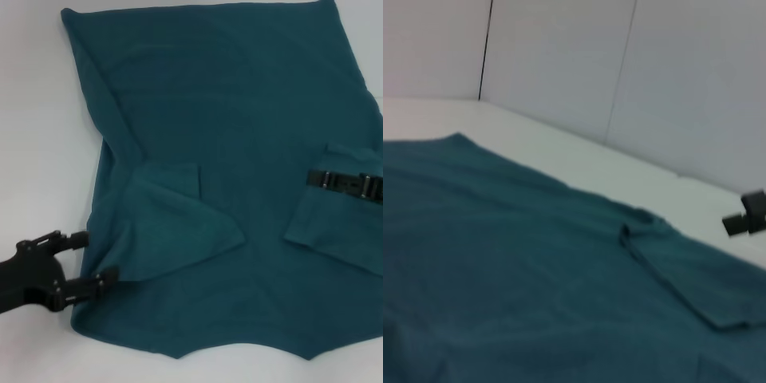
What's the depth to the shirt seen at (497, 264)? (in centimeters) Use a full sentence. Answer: The estimated depth of the shirt seen at (497, 264) from the camera is 45.3 cm.
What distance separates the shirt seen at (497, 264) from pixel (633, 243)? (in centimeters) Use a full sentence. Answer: Pixel (633, 243) lies at a distance from the shirt seen at (497, 264) of about 17.6 cm.
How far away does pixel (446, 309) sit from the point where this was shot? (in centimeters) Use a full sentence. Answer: Pixel (446, 309) appears at a camera distance of 37.3 cm.
